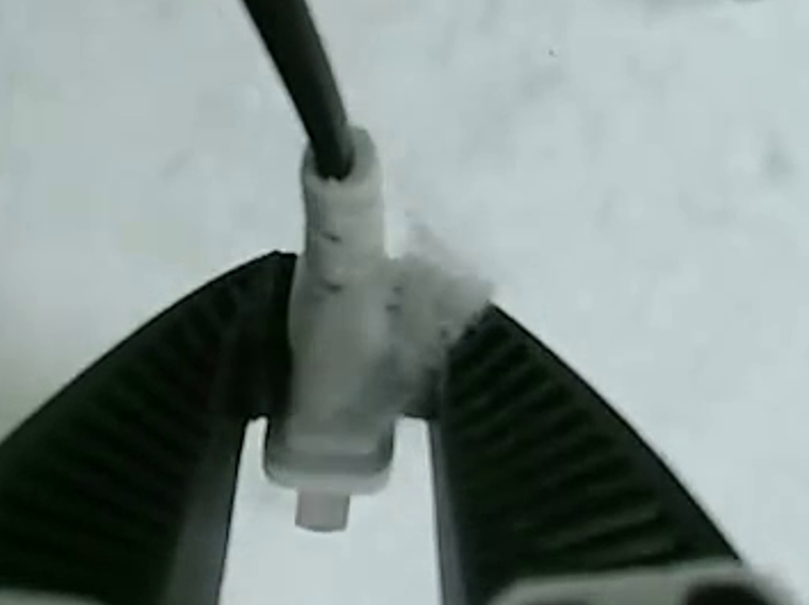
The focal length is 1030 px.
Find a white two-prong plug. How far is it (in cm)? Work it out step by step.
Location: (334, 222)
Edge pixels: (288, 322), (455, 344)
Apparent size = sqrt((455 - 288)^2 + (344 - 322)^2) = 168 px
Real size: about 2.0 cm
Depth = focal length * real size / apparent size = 1030 * 2.0 / 168 = 12.3 cm
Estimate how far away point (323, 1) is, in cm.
23.6
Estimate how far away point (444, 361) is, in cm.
11.8
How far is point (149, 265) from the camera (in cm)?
24.3
